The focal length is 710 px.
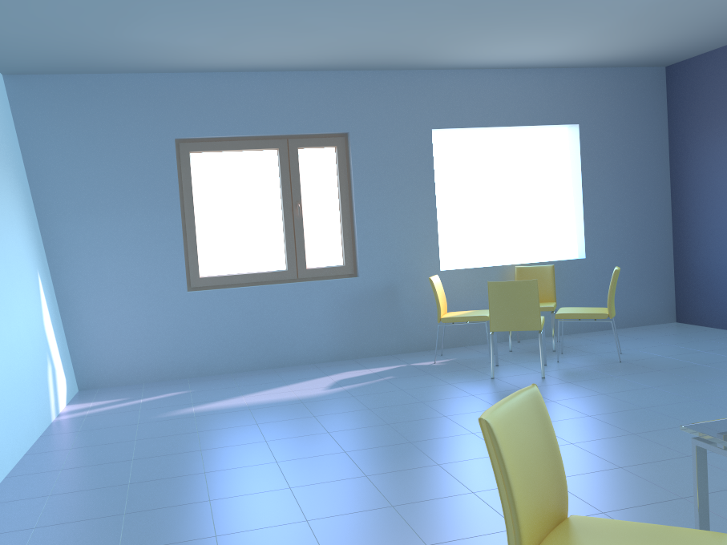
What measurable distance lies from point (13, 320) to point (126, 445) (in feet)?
3.11

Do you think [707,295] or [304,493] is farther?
[707,295]

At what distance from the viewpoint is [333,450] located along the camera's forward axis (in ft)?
12.0

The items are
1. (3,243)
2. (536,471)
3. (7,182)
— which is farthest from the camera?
(7,182)

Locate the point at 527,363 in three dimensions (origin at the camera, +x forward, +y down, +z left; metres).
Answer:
(5.57, 0.71, -1.28)

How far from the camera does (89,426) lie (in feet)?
14.7

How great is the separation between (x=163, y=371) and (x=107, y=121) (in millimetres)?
2062

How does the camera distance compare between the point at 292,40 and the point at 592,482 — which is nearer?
the point at 592,482

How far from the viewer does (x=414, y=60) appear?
19.5ft

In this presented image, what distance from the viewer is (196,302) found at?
585 cm

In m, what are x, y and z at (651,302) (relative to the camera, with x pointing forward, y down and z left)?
(7.03, 0.29, -2.82)

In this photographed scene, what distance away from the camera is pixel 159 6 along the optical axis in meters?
4.12

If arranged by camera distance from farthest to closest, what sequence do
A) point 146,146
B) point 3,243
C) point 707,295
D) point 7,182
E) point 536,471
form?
1. point 707,295
2. point 146,146
3. point 7,182
4. point 3,243
5. point 536,471

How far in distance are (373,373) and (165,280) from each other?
6.09 ft

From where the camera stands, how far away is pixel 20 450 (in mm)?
3860

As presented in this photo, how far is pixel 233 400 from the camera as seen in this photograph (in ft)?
16.2

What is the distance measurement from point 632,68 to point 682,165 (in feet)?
3.42

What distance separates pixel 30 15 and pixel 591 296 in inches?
206

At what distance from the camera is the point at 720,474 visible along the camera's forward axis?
3.00 metres

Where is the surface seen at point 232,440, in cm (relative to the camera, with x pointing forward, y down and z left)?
(396, 94, 74)

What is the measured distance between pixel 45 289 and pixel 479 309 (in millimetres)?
3676

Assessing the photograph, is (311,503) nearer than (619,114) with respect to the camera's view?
Yes

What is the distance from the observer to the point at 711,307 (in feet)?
21.8
